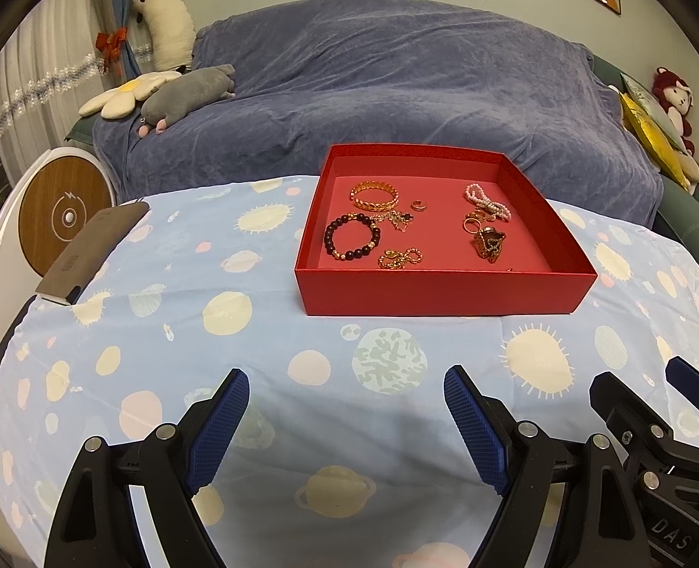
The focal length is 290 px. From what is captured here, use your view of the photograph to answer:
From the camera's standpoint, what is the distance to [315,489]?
0.13 metres

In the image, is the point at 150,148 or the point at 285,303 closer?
the point at 285,303

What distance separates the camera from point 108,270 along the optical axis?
0.28 metres

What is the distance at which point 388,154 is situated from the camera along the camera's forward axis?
0.35m

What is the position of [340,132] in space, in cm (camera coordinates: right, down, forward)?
(-2.5, -41.5, 70.5)

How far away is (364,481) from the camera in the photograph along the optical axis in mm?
136

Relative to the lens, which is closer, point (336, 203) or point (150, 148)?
point (336, 203)

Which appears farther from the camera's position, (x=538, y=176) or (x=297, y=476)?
(x=538, y=176)

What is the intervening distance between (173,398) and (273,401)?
0.265 ft

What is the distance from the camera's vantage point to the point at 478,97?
79.4 centimetres

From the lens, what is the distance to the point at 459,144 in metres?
0.68

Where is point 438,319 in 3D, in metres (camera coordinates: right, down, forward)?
(0.069, 0.027, 0.213)

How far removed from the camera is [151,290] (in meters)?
0.25

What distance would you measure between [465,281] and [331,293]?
0.09m

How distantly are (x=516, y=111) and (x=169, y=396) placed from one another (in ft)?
3.72

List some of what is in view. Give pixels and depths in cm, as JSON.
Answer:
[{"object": "table", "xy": [170, 319], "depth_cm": 22.1}, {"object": "red tray", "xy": [443, 294], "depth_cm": 19.4}]

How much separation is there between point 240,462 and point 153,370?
0.11 metres

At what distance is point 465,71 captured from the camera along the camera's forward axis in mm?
821
